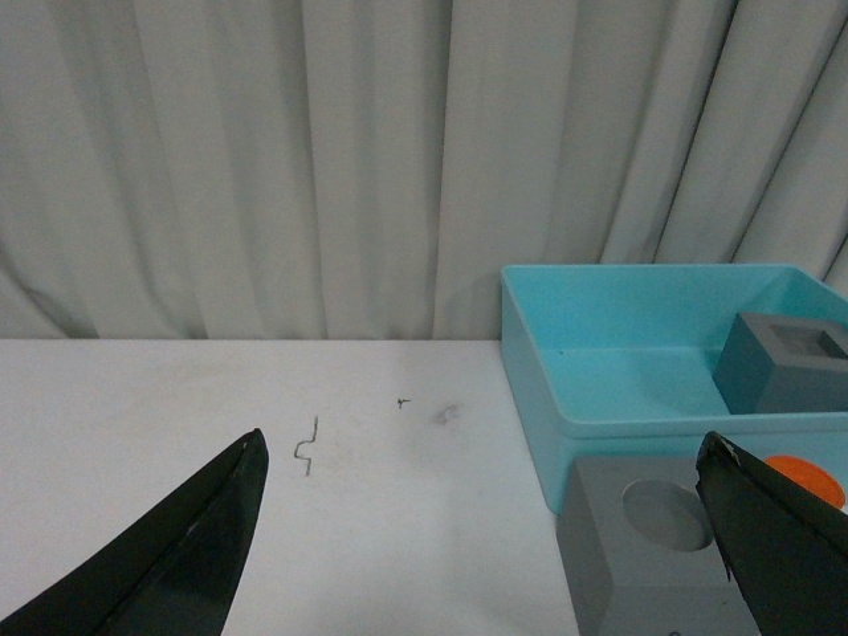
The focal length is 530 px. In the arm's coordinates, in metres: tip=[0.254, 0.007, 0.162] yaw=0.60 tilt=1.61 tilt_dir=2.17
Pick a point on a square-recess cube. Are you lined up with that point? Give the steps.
Square-recess cube: at (782, 363)
Spot straight below the gripper: below the picture
Gap right in the picture ≈ 0.287 m
Gap up in the picture ≈ 0.282 m
Picture right, in the arm's axes = (cos(yaw), sin(yaw)) = (cos(0.60), sin(0.60)) = (0.825, 0.565)
Picture up, in the arm's axes = (-sin(yaw), cos(yaw)) = (-0.565, 0.825)
Move = gap right × picture right + gap up × picture up = 0.287 × (0.825, 0.565) + 0.282 × (-0.565, 0.825) = (0.077, 0.395) m
New position = tip + move = (0.254, 0.007) + (0.077, 0.395) = (0.331, 0.402) m
Length of the move = √(0.077² + 0.395²) = 0.402 m
Lined up (within 0.02 m)? 0.402 ≥ 0.02, so no
